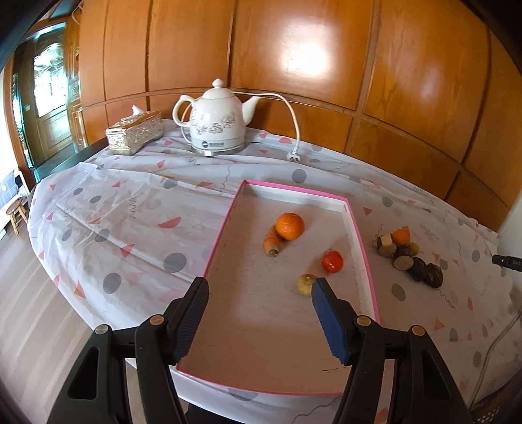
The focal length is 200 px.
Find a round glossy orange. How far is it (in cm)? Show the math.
Pixel: (289, 224)
Opposite edges: (279, 216), (299, 236)
Size in pixels = sqrt((299 - 279)**2 + (236 - 216)**2) = 28 px
Actual size ~ 3.8 cm
Distance from the camera = focal length * actual size / size in pixels = 200 * 3.8 / 28 = 27.1 cm
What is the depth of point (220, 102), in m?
0.41
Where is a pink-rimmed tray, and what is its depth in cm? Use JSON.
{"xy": [260, 337], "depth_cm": 18.0}
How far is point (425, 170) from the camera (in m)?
0.43
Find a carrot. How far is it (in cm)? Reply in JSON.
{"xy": [270, 245], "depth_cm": 24.8}
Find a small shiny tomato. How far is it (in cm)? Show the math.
Pixel: (332, 261)
Opposite edges: (332, 249), (332, 273)
Size in pixels = 273 - 249 = 24 px
Actual size ~ 3.0 cm
Distance from the camera = focal length * actual size / size in pixels = 200 * 3.0 / 24 = 25.0 cm
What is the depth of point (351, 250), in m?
0.28
